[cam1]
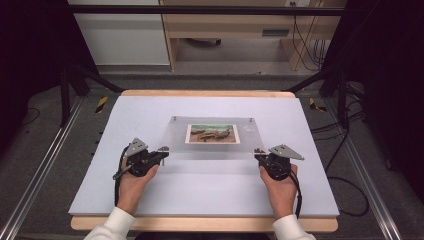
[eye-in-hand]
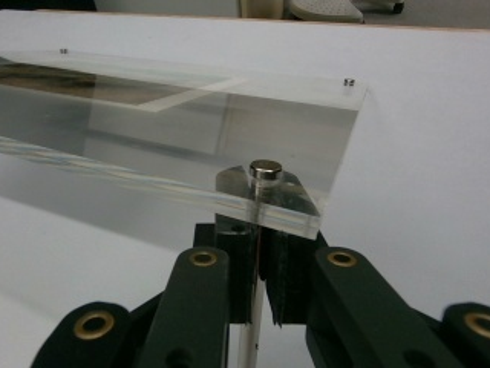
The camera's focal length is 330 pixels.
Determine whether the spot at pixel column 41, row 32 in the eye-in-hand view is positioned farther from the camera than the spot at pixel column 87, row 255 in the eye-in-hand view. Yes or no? Yes.
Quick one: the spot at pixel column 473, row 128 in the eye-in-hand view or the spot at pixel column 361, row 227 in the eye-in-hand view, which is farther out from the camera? Looks like the spot at pixel column 473, row 128 in the eye-in-hand view.
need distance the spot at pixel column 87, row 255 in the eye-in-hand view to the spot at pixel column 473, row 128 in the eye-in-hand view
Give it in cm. Estimated: 26.1 cm.
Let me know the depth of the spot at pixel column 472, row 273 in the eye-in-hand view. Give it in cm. The camera is 16.3 cm from the spot at pixel column 472, row 273 in the eye-in-hand view.
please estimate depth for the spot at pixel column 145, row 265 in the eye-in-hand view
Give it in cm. Around 17.3 cm.
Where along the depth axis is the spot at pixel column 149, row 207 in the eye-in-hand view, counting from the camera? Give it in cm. Depth: 20.1 cm.
